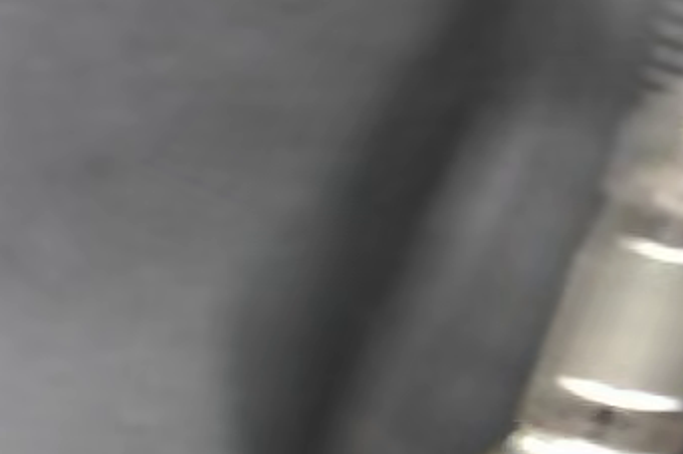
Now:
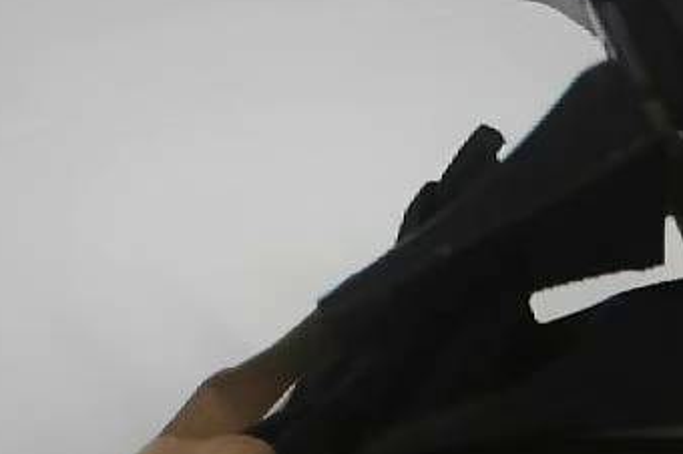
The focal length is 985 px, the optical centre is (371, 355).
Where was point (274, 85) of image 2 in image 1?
out of view
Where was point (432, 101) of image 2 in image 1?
out of view
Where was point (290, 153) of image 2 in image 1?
out of view
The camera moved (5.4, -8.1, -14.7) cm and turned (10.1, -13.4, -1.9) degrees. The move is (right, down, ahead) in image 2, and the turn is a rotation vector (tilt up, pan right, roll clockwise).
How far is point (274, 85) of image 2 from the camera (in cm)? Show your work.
Same point in image 1: out of view, so can't triangulate
Depth: about 66.9 cm
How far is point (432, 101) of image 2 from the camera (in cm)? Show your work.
Same point in image 1: out of view, so can't triangulate
Depth: about 69.3 cm
